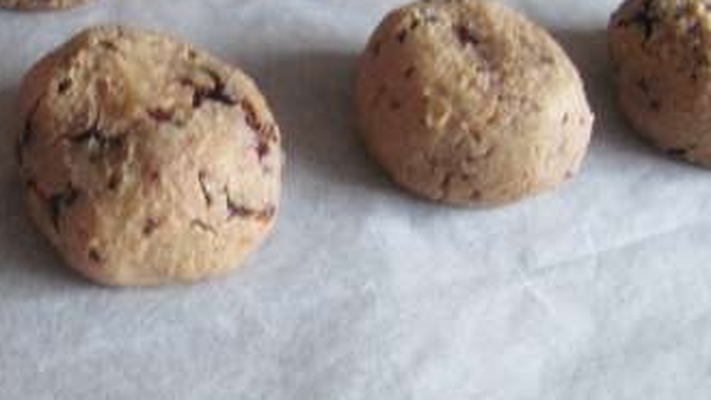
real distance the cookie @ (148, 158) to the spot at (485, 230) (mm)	55
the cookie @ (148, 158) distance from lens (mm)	255
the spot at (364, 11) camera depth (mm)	305
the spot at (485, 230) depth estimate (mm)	272
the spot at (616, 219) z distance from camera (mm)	275
